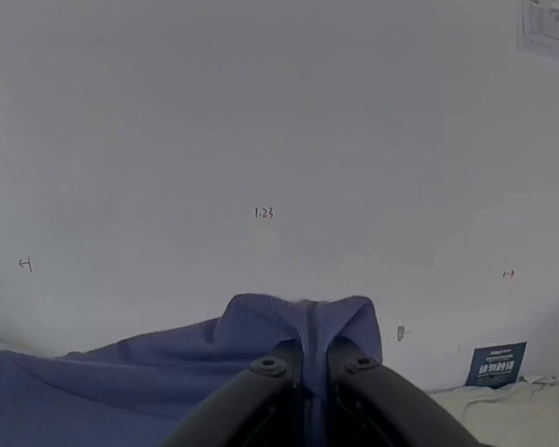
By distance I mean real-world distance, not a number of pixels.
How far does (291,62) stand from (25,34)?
2.219 ft

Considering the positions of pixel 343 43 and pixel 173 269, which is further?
pixel 173 269

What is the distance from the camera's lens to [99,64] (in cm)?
69.8

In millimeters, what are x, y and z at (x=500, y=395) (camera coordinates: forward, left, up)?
(771, -558, -470)

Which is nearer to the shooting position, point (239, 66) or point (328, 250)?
point (239, 66)

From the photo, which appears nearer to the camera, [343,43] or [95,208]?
[343,43]

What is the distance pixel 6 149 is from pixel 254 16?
0.697m

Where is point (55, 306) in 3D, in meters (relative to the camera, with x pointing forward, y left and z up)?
(0.847, 0.597, -0.231)

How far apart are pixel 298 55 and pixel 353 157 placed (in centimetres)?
24.2

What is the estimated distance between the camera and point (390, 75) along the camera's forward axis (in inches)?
27.04

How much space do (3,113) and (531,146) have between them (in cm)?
130.6

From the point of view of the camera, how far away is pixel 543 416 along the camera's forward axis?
650 millimetres

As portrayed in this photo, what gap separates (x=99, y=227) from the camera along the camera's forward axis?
78.8cm

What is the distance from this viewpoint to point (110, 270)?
81.2cm

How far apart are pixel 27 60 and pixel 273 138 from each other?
0.648 meters

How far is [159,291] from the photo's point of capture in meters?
0.817

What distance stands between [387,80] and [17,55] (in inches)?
35.18

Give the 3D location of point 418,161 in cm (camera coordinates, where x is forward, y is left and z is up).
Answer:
(72.8, -29.6, 13.0)

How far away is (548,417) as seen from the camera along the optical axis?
63.8 centimetres

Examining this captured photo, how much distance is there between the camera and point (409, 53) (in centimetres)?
67.4

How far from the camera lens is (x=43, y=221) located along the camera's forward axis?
0.794 m
